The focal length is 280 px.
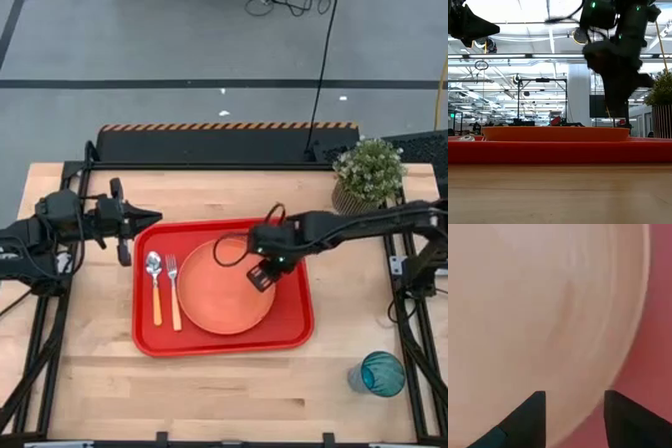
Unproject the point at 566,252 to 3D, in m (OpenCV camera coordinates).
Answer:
(0.003, -0.045, 0.152)

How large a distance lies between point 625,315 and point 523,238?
7.0cm

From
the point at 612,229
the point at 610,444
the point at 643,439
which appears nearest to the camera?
the point at 643,439

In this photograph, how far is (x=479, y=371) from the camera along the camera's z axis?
0.164 m

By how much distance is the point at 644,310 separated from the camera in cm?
16.0

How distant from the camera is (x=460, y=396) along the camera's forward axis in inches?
6.51

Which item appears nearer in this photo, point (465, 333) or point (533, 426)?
point (533, 426)

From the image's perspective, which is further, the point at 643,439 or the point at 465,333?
the point at 465,333

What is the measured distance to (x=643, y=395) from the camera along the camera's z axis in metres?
0.167

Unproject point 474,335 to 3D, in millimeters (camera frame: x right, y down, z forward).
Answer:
(-51, 0, 164)

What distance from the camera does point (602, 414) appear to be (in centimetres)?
16.9

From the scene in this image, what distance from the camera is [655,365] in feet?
0.536

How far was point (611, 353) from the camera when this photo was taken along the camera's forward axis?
6.13 inches

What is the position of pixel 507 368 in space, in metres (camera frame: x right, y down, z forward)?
(-0.031, 0.019, 0.161)

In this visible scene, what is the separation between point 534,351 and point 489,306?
3.7cm

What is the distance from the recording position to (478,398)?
0.163 metres

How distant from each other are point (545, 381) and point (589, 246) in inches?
3.03

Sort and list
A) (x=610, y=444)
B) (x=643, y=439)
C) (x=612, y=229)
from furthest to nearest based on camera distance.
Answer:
(x=612, y=229)
(x=610, y=444)
(x=643, y=439)

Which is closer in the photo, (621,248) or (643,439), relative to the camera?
(643,439)

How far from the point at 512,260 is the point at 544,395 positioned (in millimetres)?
88

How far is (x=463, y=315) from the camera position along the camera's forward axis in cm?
16.5

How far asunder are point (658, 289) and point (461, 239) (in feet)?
0.378
